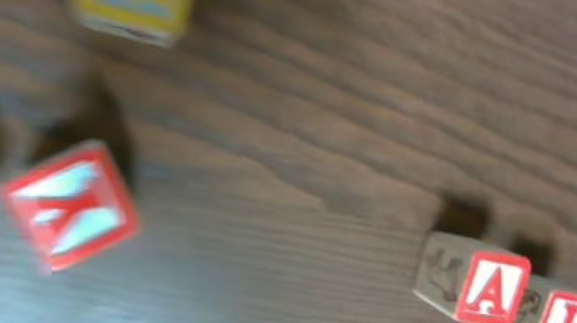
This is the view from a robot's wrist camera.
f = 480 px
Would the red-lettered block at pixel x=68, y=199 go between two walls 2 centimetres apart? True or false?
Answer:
False
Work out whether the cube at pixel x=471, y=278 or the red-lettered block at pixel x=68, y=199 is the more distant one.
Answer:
The cube
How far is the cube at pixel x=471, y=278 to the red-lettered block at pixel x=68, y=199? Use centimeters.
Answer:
15 centimetres
